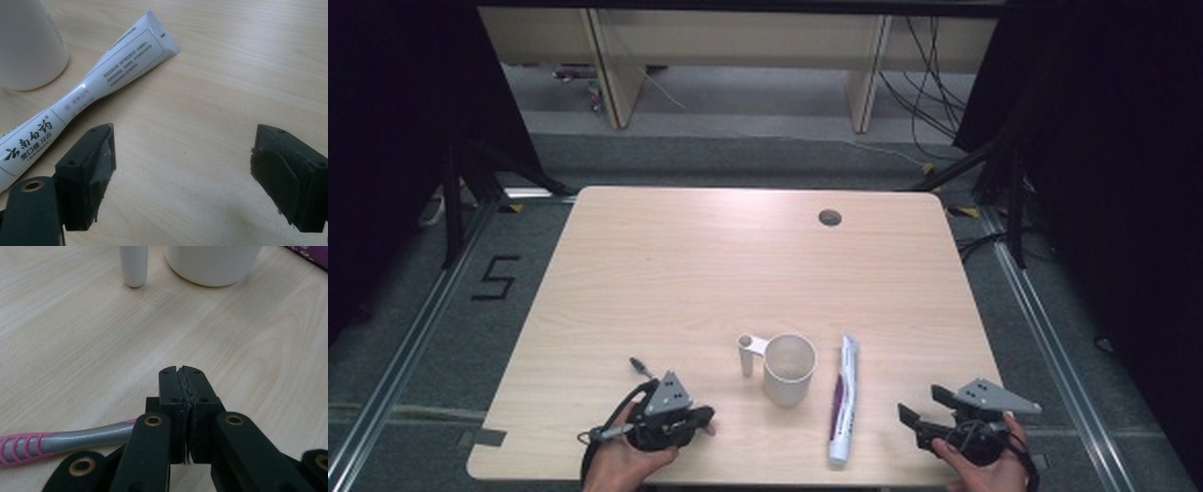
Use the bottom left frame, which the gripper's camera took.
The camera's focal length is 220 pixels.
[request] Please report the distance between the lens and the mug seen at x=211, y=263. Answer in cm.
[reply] The camera is 15.0 cm from the mug seen at x=211, y=263.
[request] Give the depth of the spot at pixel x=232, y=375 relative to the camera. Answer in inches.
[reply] It's about 5.2 in away.
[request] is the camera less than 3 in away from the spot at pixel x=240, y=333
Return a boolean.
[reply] false
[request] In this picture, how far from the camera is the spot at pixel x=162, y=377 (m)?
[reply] It's 0.094 m away.
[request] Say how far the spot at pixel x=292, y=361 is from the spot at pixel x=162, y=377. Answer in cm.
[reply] ~9.7 cm
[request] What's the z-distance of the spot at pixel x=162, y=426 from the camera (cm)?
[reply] That's 6.6 cm.
